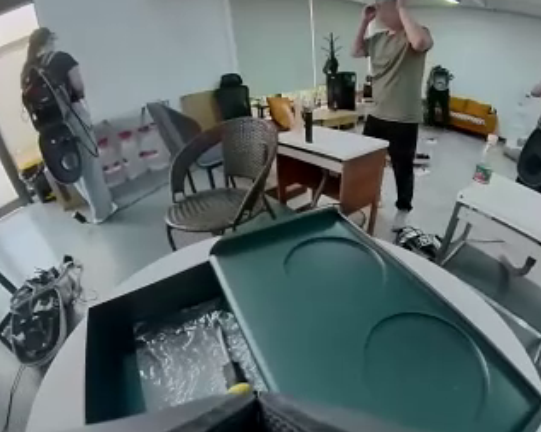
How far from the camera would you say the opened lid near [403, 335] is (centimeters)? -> The camera is 14.8 centimeters from the opened lid near [403, 335].
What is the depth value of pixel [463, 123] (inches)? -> About 188.4 inches from the camera.
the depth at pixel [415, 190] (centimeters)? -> That's 262.4 centimeters.
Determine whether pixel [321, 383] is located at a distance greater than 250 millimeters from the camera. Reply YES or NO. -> NO
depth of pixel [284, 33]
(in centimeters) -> I'd say 403.7 centimeters.
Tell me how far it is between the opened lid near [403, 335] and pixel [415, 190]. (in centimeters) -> Estimated: 290.5 centimeters.
